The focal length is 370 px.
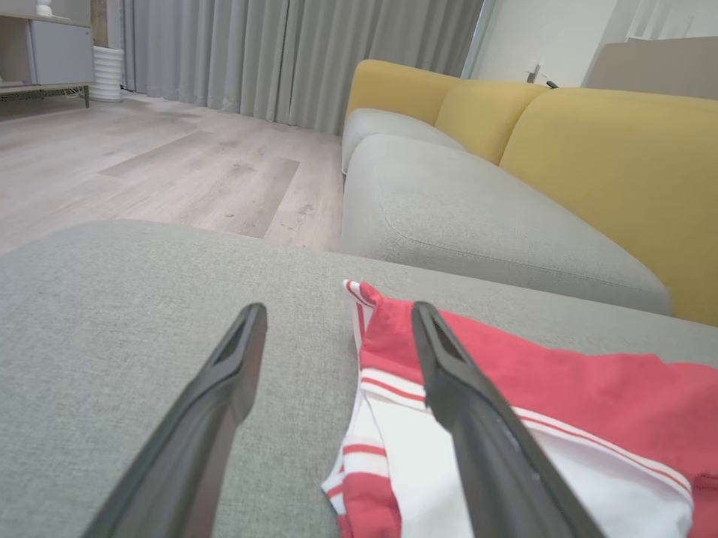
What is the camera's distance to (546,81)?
1.918 metres

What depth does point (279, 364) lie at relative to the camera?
211 millimetres

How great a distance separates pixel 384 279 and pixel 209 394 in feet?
0.929

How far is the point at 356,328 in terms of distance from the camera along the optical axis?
24.0 cm

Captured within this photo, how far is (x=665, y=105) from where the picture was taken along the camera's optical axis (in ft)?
2.875

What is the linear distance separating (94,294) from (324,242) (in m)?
1.065

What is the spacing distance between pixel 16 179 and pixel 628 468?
1.680 metres

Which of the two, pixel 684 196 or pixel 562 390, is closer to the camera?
pixel 562 390

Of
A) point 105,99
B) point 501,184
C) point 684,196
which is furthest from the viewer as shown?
point 105,99

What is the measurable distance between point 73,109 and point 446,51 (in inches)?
112.90

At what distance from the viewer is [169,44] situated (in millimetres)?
3027

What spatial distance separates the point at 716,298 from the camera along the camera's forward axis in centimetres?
64.5

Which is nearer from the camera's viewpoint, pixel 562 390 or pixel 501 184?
pixel 562 390

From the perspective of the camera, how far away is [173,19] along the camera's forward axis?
2.952 meters

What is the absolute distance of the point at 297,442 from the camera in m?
0.169

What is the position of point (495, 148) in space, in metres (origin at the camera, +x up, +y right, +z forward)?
(0.517, 0.582, 1.617)

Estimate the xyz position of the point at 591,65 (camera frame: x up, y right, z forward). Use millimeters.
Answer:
(864, 981, 1600)

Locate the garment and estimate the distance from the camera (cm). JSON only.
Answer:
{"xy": [606, 388], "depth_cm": 21.9}
